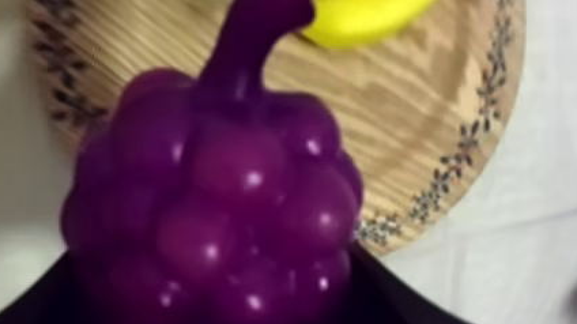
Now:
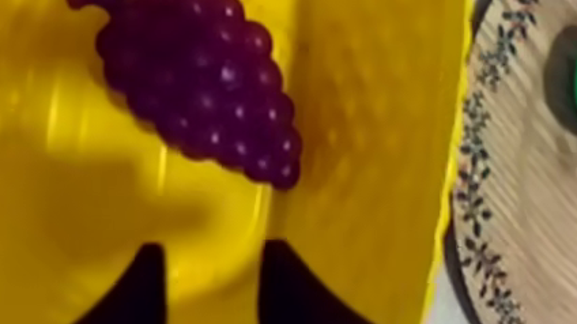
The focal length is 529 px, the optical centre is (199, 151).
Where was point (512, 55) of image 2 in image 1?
out of view
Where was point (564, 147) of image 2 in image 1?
out of view
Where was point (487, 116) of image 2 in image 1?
out of view
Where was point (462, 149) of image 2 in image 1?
[38, 0]
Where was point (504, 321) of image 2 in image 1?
hidden
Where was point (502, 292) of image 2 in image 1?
hidden
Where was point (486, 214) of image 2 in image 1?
[79, 64]
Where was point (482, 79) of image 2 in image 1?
out of view
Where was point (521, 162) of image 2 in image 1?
[126, 9]
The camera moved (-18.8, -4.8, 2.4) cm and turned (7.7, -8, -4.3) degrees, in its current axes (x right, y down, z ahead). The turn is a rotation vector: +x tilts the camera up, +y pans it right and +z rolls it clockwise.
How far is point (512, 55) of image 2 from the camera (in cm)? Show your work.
Match in image 1: out of view, so can't triangulate
Depth by eye: about 26.4 cm
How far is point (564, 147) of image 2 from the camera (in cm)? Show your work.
Match in image 1: out of view, so can't triangulate
Depth by eye: about 27.5 cm
